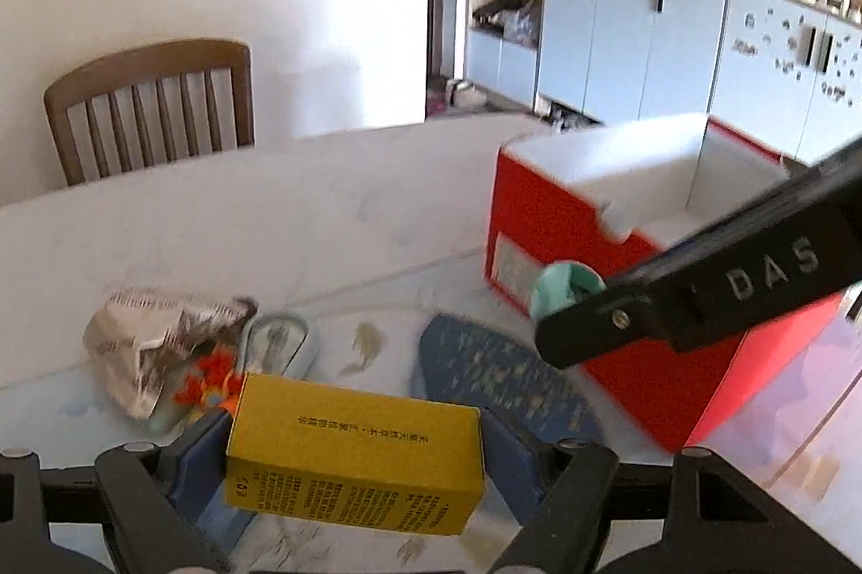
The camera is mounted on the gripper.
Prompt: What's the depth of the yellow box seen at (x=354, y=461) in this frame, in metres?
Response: 0.14

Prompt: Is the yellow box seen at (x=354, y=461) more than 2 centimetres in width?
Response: yes

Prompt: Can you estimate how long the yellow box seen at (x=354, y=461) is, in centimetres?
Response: 7

